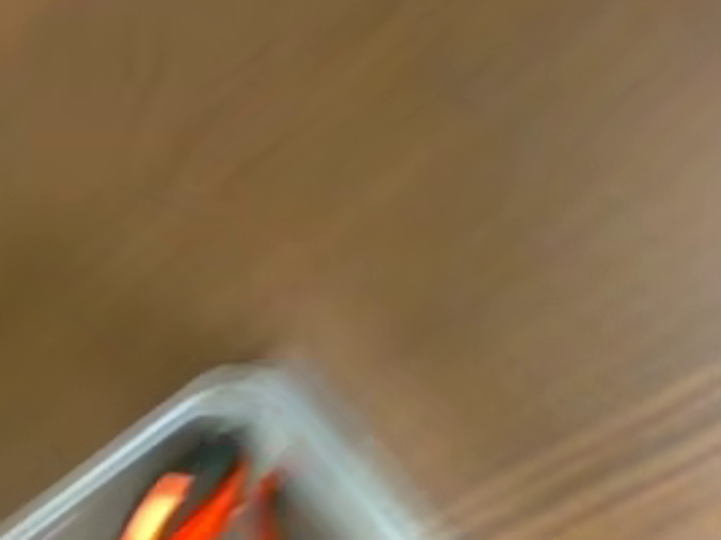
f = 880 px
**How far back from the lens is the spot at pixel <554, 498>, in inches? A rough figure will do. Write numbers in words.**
Thirteen inches.

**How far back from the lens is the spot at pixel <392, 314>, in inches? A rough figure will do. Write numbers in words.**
Thirteen inches.

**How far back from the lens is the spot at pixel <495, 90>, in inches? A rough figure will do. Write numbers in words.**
Twelve inches.

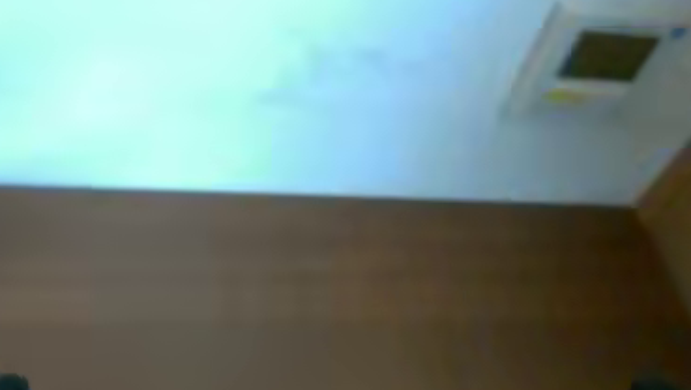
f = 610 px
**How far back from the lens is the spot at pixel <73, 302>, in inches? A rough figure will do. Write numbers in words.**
Twenty-one inches.

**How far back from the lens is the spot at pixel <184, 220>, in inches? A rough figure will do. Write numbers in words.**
Twenty-four inches.

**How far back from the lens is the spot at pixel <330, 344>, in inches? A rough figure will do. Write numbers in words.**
Twenty-two inches.

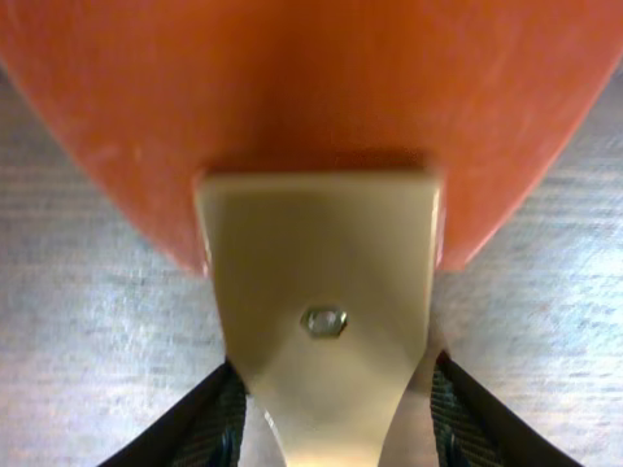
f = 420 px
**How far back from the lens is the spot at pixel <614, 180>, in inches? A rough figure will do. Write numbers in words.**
Three inches.

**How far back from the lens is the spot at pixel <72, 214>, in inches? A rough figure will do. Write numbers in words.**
Three inches.

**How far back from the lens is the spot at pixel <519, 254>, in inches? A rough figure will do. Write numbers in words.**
Three inches.

